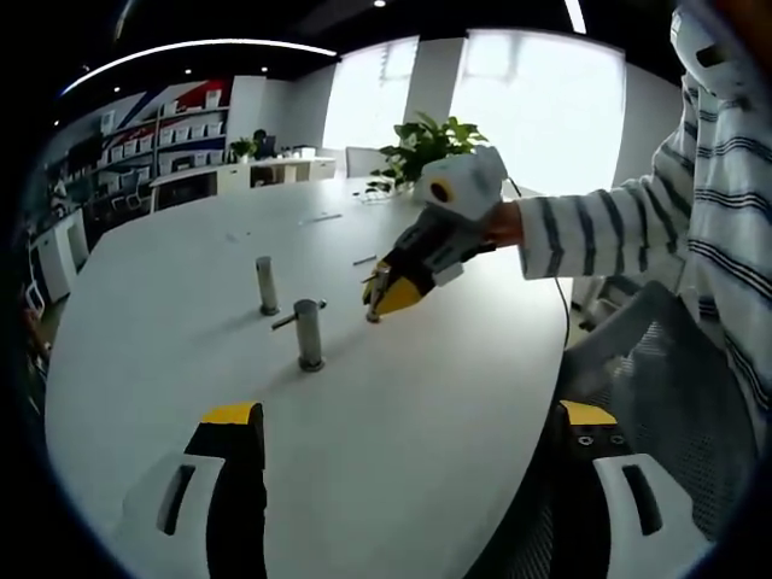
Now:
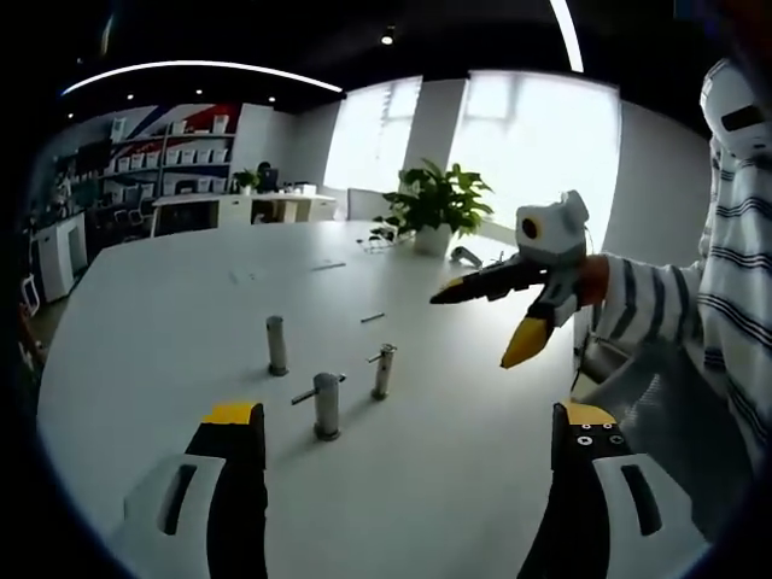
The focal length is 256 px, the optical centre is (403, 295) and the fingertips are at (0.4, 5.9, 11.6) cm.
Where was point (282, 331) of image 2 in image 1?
[271, 272]
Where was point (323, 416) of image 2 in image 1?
[306, 346]
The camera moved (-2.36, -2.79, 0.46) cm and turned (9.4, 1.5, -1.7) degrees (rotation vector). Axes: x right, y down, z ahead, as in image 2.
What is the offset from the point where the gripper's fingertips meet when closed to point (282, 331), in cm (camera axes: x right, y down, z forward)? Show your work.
In image 1: (271, 272)
Lens distortion: too large to triangulate
Depth ≈ 24.1 cm
Right of the camera ≈ -12.5 cm
Down from the camera ≈ 3.7 cm
Offset = (right, down, depth) − fingertips = (-12.5, 3.7, 24.1) − (0.4, 5.9, 11.6) = (-12.9, -2.2, 12.5) cm
Between the fingers? no
